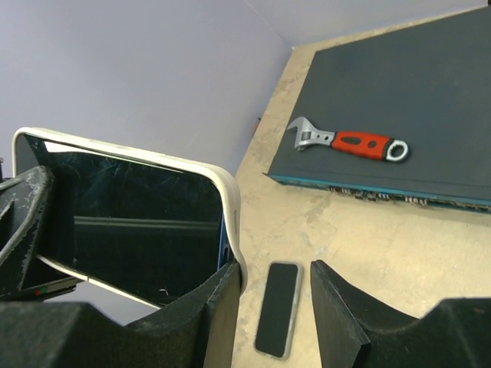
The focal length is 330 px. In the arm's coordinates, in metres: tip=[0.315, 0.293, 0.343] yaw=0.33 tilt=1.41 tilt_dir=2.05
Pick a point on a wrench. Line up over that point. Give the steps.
Wrench: pixel (365, 145)
Where the gripper would land: (275, 247)
Gap right in the image ≈ -0.072 m (measured parallel to the ground, though from here the point appears right of the landing spot)
Gap up in the image ≈ 0.254 m
Image right, in the arm's axes = (cos(yaw), sin(yaw)) = (cos(0.33), sin(0.33)) = (0.946, 0.324)
Image up, in the arm's axes = (-sin(yaw), cos(yaw)) = (-0.324, 0.946)
Move = gap right * image right + gap up * image up = -0.072 * (0.946, 0.324) + 0.254 * (-0.324, 0.946) = (-0.150, 0.217) m
Target = tip + move = (0.315, 0.293) + (-0.150, 0.217) = (0.165, 0.510) m
Length of the move = sqrt((-0.150)^2 + 0.217^2) = 0.264 m
Already lined up (within 0.02 m)? 0.264 >= 0.02, so no
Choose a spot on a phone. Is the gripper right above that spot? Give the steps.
Phone: pixel (275, 331)
Where the gripper would land: (275, 247)
Gap right in the image ≈ -0.297 m
Gap up in the image ≈ 0.022 m (measured parallel to the ground, though from here the point appears below the landing spot)
Image right, in the arm's axes = (cos(yaw), sin(yaw)) = (cos(0.33), sin(0.33)) = (0.946, 0.324)
Image up, in the arm's axes = (-sin(yaw), cos(yaw)) = (-0.324, 0.946)
Move = gap right * image right + gap up * image up = -0.297 * (0.946, 0.324) + 0.022 * (-0.324, 0.946) = (-0.288, -0.075) m
Target = tip + move = (0.315, 0.293) + (-0.288, -0.075) = (0.027, 0.218) m
Length of the move = sqrt((-0.288)^2 + (-0.075)^2) = 0.298 m
Lined up (within 0.02 m)? 0.298 >= 0.02, so no
